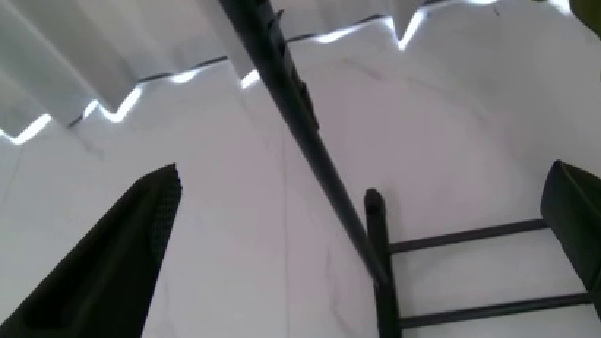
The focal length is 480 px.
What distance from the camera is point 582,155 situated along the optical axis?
87.7 centimetres

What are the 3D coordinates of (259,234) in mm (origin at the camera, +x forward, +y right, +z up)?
(1008, -86, -142)

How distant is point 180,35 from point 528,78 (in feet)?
2.848

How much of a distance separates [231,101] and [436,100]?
1.735 ft

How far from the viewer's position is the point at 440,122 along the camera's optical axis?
1.024 meters

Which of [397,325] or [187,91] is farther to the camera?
[187,91]

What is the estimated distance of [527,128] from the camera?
3.110 ft

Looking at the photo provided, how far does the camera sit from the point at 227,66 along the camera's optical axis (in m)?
1.344

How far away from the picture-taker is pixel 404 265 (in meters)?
0.866

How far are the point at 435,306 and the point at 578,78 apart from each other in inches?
22.96

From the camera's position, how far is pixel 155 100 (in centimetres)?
136.5

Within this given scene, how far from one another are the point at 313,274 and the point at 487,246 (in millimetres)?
331

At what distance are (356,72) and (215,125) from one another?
38.2 cm

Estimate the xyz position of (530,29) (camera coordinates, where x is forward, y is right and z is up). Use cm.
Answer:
(108.7, 53.6, 32.3)

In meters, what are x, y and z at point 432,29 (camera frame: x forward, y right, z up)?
(1.183, 0.330, 0.346)

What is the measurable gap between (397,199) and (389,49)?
43.5 cm

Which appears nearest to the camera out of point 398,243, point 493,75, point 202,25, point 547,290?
point 547,290

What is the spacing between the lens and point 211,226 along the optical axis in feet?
3.481

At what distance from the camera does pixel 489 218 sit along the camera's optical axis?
0.867 metres

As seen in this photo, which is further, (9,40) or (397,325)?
(9,40)

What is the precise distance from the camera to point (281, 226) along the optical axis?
3.288ft

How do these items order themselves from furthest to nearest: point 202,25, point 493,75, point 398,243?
1. point 202,25
2. point 493,75
3. point 398,243

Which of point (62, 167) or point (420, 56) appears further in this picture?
point (62, 167)
